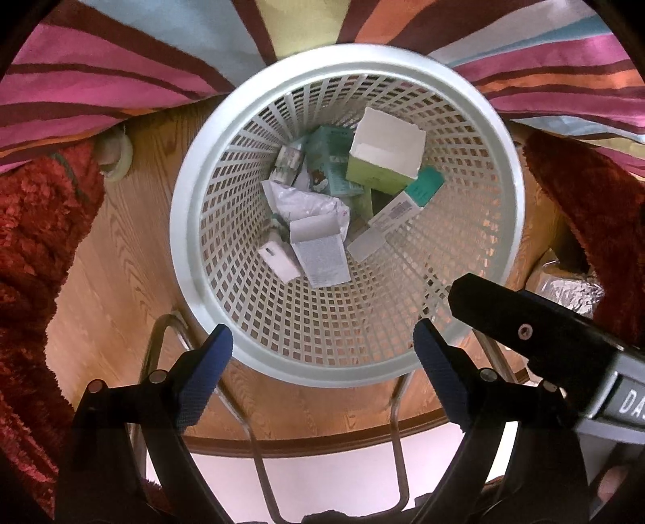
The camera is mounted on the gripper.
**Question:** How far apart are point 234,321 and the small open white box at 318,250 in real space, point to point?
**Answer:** about 10.2cm

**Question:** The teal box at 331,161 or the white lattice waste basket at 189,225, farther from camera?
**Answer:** the teal box

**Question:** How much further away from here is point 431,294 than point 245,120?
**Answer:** about 12.1cm

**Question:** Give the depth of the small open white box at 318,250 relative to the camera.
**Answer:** about 23.0cm

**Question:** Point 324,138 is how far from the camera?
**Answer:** about 24.5cm

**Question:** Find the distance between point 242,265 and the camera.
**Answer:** about 20.2cm

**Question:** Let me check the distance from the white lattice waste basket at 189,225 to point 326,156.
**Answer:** about 17.9cm

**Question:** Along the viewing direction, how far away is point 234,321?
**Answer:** about 16.5cm

